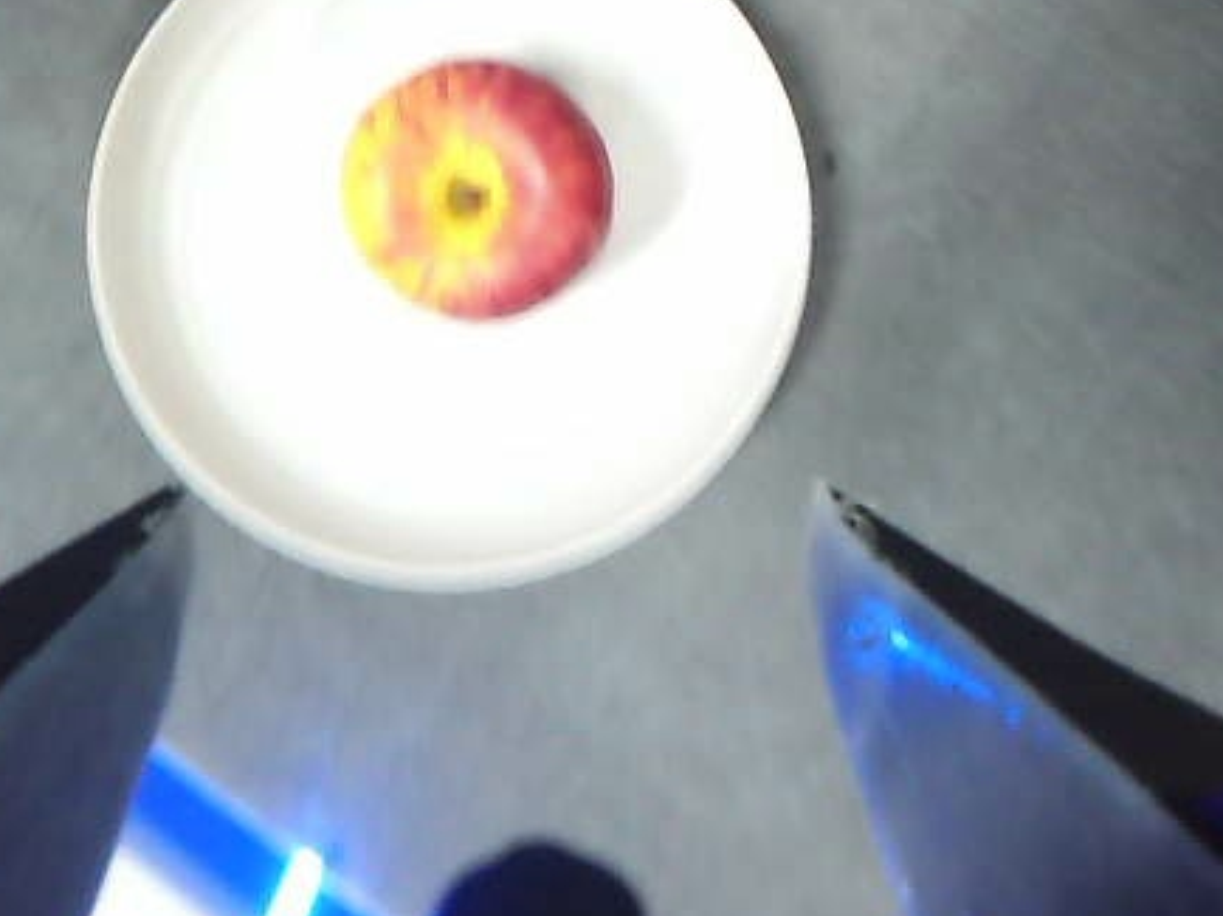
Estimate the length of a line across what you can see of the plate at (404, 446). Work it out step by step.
Actual size ≈ 20.1 cm
Opposite edges: (88, 229), (810, 229)
Apparent size = 810 − 88 = 722 px
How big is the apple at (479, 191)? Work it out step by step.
Actual size ≈ 6.6 cm
Opposite edges: (384, 95), (569, 281)
Apparent size = √((569 − 384)² + (281 − 95)²) = 262 px
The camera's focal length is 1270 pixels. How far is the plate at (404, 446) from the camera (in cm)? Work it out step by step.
Distance from the camera = focal length × actual size ÷ apparent size = 1270 × 20.1 ÷ 722 = 35.4 cm
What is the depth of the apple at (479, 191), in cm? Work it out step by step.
Distance from the camera = focal length × actual size ÷ apparent size = 1270 × 6.6 ÷ 262 = 32.0 cm
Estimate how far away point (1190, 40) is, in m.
0.368
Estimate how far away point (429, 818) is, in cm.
36.4
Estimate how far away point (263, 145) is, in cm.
37.0
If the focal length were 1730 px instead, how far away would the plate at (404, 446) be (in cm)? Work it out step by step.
Distance from the camera = focal length × actual size ÷ apparent size = 1730 × 20.1 ÷ 722 = 48.2 cm
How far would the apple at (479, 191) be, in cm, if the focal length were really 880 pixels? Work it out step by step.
Distance from the camera = focal length × actual size ÷ apparent size = 880 × 6.6 ÷ 262 = 22.2 cm
